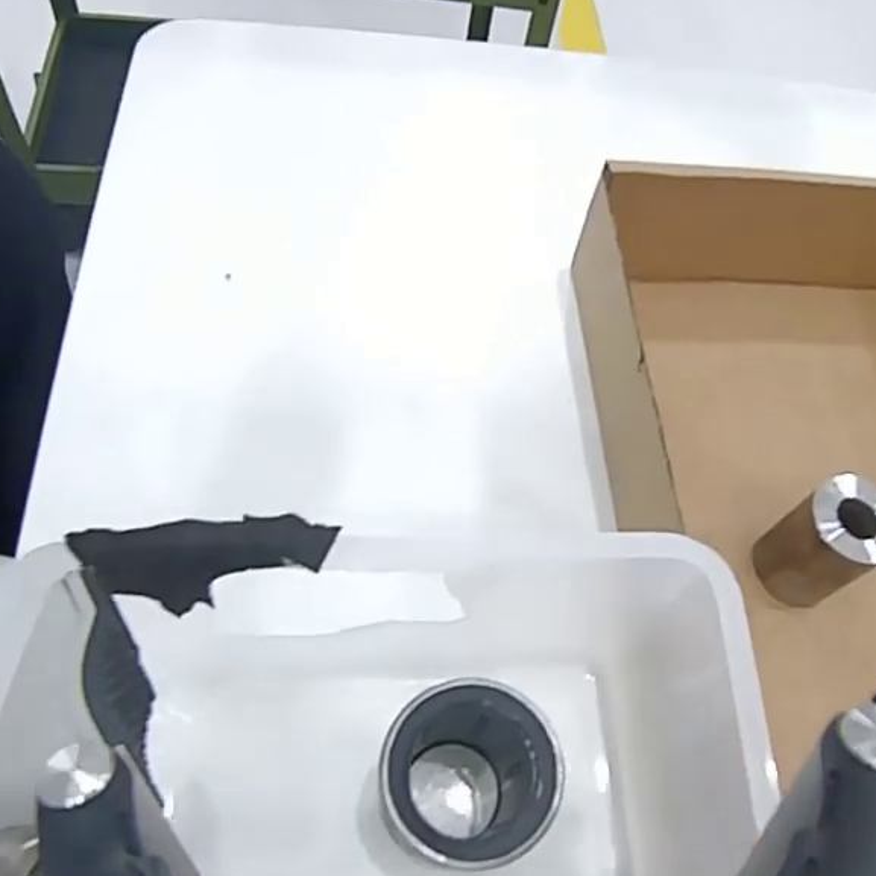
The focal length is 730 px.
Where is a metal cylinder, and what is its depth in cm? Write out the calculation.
Location: (847, 527)
Edge pixels: (797, 506), (857, 576)
Size in pixels = √((857 − 797)² + (576 − 506)²) = 92 px
Actual size ≈ 3.5 cm
Distance from the camera = focal length × actual size ÷ size in pixels = 730 × 3.5 ÷ 92 = 27.8 cm
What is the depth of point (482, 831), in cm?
19.8
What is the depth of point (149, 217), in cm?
35.2
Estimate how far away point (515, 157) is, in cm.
40.9
